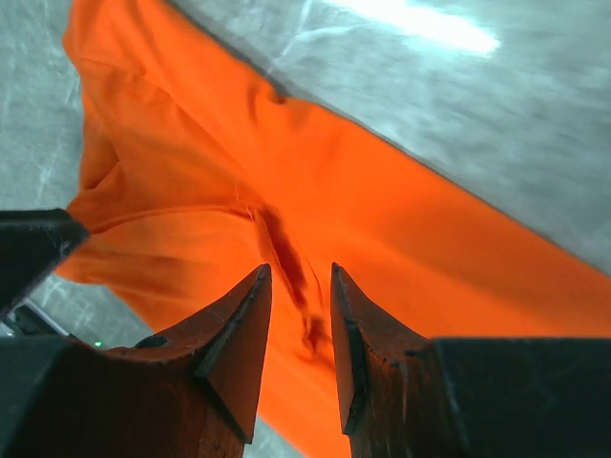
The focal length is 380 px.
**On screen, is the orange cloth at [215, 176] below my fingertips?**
No.

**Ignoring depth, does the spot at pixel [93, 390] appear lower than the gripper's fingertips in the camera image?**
Yes.

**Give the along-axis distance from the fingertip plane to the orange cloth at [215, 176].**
8.0 cm.

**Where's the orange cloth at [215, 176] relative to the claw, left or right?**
Left.

